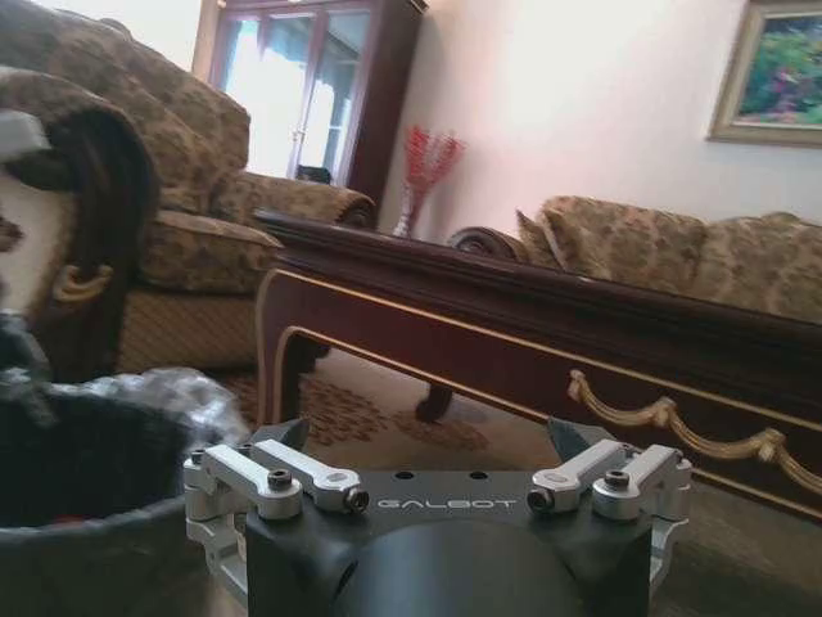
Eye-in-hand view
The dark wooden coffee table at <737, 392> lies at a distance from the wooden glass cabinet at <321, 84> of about 3129 millimetres.
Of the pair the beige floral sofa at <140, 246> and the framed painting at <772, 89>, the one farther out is the framed painting.
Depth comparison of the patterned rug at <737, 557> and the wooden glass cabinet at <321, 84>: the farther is the wooden glass cabinet.
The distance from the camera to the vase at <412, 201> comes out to 2992 millimetres.
